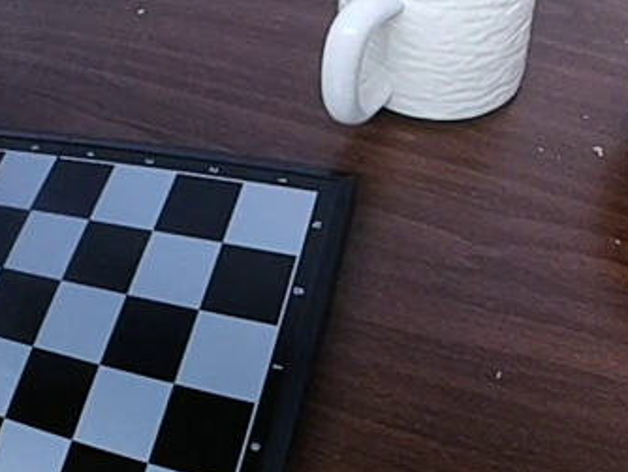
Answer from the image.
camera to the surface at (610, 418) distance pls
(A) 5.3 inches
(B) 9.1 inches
B
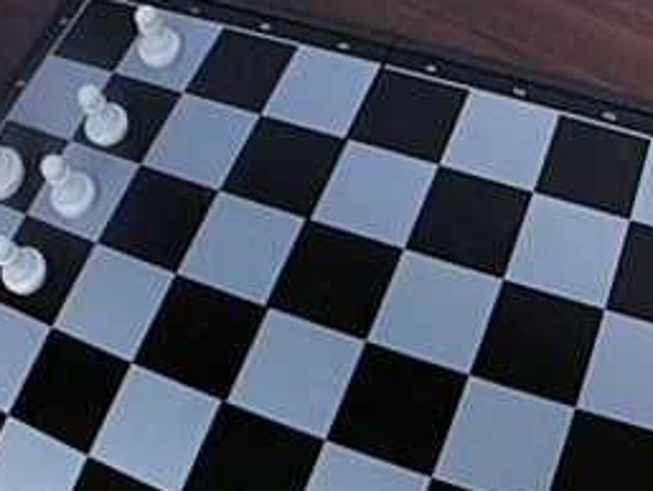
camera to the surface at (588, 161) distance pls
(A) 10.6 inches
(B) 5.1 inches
A
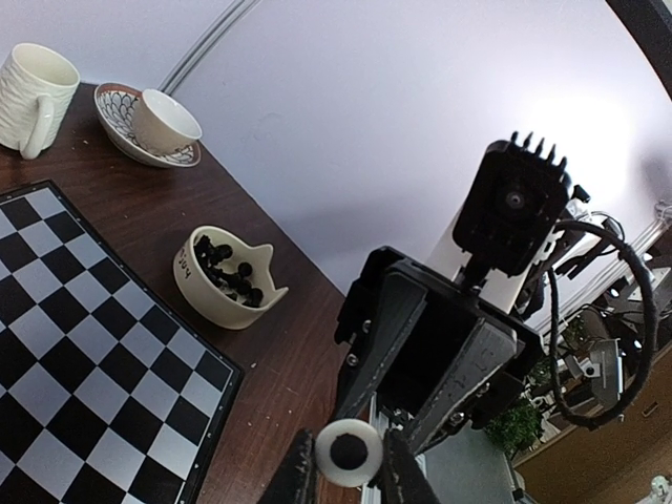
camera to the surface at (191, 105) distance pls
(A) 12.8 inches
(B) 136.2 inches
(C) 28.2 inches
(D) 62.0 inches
C
